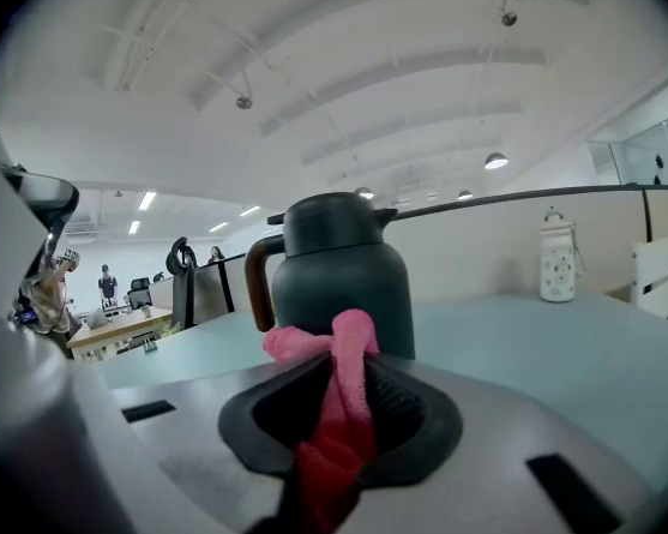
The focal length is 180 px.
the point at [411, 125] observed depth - 3.144 meters
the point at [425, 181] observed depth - 5.365 meters
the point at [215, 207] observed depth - 4.606 meters
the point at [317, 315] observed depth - 0.129 meters
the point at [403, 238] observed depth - 0.456 meters
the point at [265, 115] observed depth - 2.582 meters
